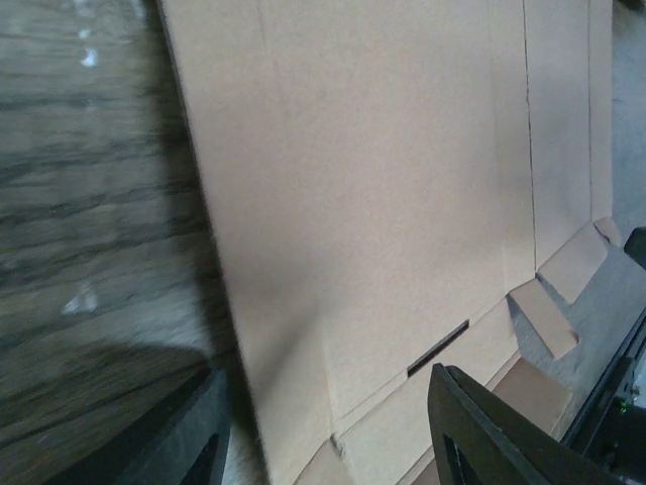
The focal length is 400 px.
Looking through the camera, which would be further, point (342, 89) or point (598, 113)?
point (598, 113)

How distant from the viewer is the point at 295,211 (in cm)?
11.1

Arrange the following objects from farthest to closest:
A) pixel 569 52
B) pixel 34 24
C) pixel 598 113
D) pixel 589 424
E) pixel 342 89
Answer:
pixel 589 424, pixel 598 113, pixel 569 52, pixel 342 89, pixel 34 24

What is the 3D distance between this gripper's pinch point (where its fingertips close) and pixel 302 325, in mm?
25

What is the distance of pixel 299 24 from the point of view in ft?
0.35

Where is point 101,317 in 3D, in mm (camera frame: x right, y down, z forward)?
(-45, 14, 79)

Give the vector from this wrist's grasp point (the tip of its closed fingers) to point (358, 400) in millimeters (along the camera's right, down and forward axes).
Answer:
(10, 18, 39)

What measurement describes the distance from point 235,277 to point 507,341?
17.4 cm

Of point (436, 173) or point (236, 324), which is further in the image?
point (436, 173)

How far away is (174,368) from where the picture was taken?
0.295 ft

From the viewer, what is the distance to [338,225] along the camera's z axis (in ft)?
0.40

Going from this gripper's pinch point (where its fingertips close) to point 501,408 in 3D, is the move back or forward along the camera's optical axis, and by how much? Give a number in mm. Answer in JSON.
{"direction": "back", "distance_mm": 26}

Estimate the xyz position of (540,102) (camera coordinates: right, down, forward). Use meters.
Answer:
(0.125, -0.084, 0.229)

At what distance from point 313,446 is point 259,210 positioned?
7.4cm

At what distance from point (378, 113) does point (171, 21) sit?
0.07 m

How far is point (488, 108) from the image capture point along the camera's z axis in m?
0.19

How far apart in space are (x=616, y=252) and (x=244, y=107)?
418 mm

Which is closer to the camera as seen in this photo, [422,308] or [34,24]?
[34,24]

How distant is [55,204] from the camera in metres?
0.07

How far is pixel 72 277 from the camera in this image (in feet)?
0.25

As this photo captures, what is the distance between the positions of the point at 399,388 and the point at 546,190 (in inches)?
6.67

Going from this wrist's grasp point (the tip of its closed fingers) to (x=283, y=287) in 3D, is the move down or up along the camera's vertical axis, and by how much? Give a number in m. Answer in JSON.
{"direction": "up", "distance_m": 0.023}

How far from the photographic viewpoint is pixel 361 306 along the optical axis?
0.13 m

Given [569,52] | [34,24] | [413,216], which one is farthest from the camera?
[569,52]

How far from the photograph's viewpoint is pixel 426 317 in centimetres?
16.0

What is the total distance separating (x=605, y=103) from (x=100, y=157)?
1.257 ft

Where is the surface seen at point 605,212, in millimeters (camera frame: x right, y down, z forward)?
(244, -29, 344)
